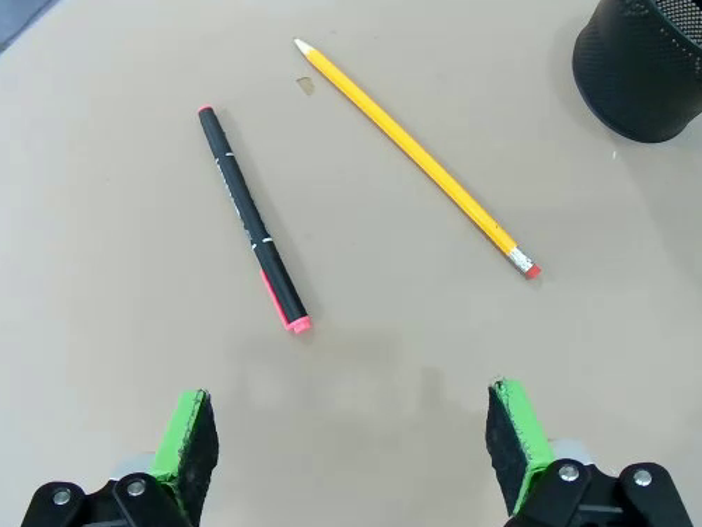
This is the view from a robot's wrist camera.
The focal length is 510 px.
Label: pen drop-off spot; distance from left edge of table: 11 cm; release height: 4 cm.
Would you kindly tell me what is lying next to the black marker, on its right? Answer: A yellow pencil.
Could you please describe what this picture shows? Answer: A black marker with pinkish-red ends and a yellow pencil lie on a pale surface, with a black mesh container at the upper right and two green-and-black gripper fingers at the bottom.
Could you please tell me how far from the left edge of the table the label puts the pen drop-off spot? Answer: The label puts it 11 cm from the left edge of the table.
How far from the camera would you say the small chip at (304, 84) is (cm)? Answer: 26.7cm
Between the yellow pencil at (418, 159) and the spot at pixel (4, 487), what's the distance (cm)? Answer: 33.7cm
Along the viewing direction, how far away is the spot at pixel (201, 135) (cm)? Answer: 27.1cm
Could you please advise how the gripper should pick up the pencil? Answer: Gently, around the middle of its shaft.
